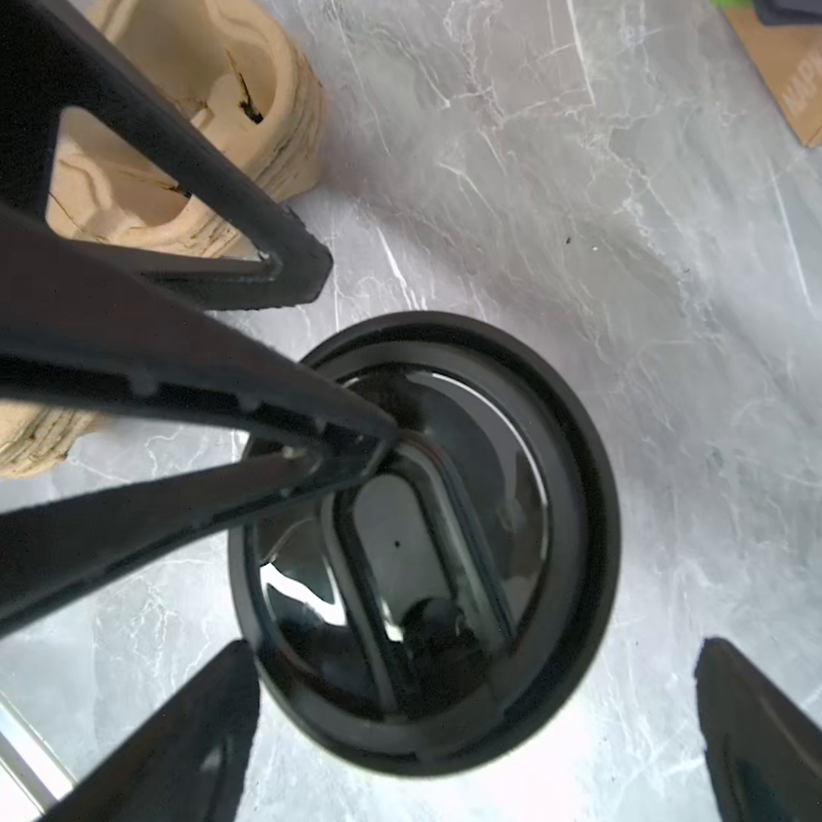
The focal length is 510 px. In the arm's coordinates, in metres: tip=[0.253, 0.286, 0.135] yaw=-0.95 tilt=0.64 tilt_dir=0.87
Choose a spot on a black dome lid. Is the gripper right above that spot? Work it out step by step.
Black dome lid: pixel (427, 541)
Spot straight below the gripper: (470, 666)
Gap right in the picture ~ -0.007 m
Gap up in the picture ~ 0.021 m
Picture right, in the arm's axes = (cos(yaw), sin(yaw)) = (cos(-0.95), sin(-0.95)) = (0.582, -0.813)
Picture up, in the arm's axes = (-sin(yaw), cos(yaw)) = (0.813, 0.582)
Move = gap right * picture right + gap up * picture up = -0.007 * (0.582, -0.813) + 0.021 * (0.813, 0.582) = (0.013, 0.018) m
Goal = tip + move = (0.253, 0.286) + (0.013, 0.018) = (0.266, 0.304) m
Length of the move = sqrt(0.013**2 + 0.018**2) = 0.022 m
Lined up (within 0.02 m)? 0.022 >= 0.02, so no
